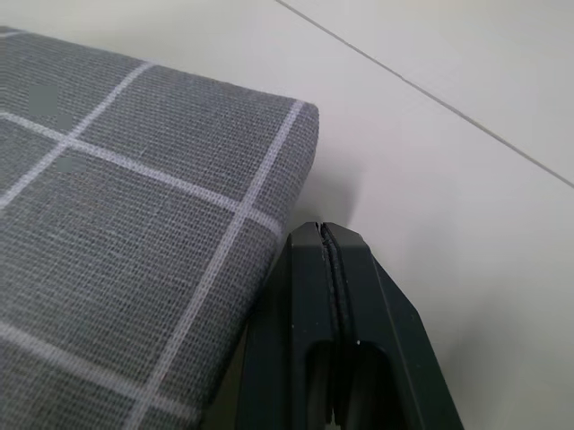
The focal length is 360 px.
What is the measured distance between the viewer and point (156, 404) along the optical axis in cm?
6.2

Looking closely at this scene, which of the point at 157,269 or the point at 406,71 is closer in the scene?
the point at 157,269

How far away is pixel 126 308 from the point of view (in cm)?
6.5

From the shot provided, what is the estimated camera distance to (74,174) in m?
0.078

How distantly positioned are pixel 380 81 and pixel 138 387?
15.0cm

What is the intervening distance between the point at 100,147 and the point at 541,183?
15.5cm

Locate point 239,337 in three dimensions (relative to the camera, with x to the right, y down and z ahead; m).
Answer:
(-0.008, 0.024, 0.069)

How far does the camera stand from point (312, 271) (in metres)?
0.072

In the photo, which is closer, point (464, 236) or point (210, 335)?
point (210, 335)

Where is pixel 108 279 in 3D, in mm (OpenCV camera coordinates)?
(-34, 13, 68)

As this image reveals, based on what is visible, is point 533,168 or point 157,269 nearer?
point 157,269

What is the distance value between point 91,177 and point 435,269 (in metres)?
0.098

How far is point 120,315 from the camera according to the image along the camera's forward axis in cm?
6.4

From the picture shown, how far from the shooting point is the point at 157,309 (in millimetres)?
64

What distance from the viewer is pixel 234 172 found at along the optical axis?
8.0 cm

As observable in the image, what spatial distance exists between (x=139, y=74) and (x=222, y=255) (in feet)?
0.199

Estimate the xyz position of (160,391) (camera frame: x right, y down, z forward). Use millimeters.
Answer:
(-21, 32, 62)

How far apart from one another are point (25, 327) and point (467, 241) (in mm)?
121

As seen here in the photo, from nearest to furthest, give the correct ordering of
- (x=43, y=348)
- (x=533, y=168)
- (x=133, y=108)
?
(x=43, y=348) < (x=133, y=108) < (x=533, y=168)

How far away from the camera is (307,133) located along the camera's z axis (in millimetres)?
86

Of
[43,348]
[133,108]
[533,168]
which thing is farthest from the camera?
[533,168]

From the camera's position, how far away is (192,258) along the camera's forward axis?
6.8cm

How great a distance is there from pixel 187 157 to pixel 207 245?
0.024 m
